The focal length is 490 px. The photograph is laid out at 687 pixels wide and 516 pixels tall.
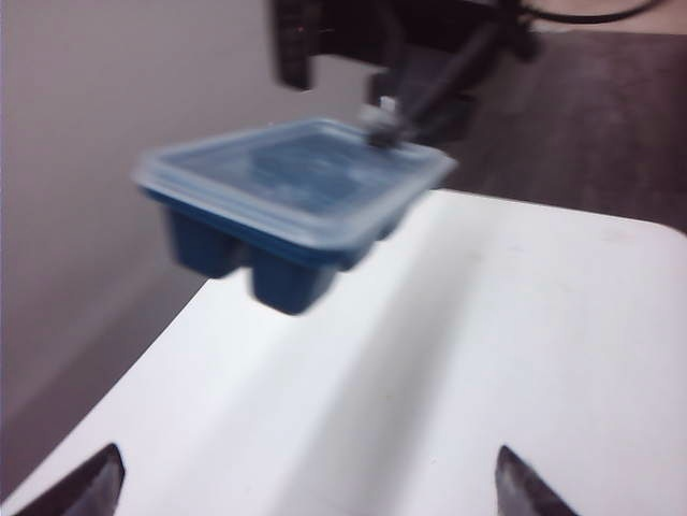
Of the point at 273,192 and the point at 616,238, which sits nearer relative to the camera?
the point at 273,192

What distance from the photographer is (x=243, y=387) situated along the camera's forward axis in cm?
38.6

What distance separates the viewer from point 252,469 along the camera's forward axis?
333 millimetres

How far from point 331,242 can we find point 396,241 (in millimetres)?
384

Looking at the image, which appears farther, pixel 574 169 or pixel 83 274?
pixel 574 169

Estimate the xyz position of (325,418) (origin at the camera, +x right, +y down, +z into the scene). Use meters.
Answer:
(-0.020, 0.117, 0.357)

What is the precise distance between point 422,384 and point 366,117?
22.4 cm

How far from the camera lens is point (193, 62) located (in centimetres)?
78.5

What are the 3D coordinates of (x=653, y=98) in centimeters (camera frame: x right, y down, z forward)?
(142.4, -76.2, 231.8)

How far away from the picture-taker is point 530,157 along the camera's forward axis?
2.003m

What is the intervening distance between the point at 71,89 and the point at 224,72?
0.912ft

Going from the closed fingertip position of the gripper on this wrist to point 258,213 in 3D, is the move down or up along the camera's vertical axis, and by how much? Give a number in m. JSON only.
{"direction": "up", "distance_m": 0.051}

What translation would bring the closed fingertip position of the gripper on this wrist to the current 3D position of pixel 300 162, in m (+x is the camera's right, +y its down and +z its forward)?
(-0.011, -0.074, 0.089)

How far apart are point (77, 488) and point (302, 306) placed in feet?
0.274

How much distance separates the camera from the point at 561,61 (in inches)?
108.78

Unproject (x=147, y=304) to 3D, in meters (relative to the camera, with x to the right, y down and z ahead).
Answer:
(-0.357, 0.079, 0.851)

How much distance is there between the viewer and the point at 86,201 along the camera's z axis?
2.257ft

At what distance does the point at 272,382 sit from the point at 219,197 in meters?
0.272

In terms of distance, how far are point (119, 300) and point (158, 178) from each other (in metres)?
0.725

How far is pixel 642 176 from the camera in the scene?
1834mm

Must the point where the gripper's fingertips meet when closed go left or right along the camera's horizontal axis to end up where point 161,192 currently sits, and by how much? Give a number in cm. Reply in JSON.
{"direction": "left", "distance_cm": 4.7}

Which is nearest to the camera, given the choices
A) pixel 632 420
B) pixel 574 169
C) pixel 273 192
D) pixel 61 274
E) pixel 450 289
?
pixel 273 192

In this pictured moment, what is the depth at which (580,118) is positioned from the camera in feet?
7.303

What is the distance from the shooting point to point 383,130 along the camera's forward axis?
8.39 inches

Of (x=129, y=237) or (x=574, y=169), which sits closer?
(x=129, y=237)

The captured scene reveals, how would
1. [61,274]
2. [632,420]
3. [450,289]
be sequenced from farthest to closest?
[61,274] > [450,289] > [632,420]

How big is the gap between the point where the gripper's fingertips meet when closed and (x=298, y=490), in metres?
0.252
